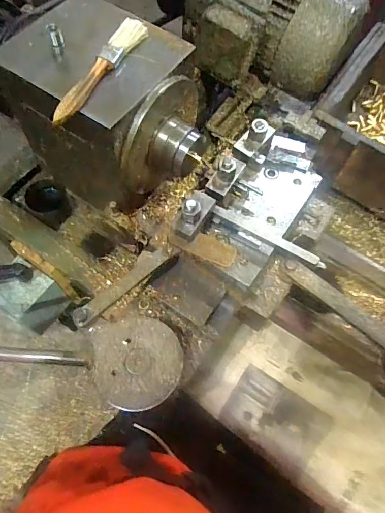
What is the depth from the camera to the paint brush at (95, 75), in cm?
39.0
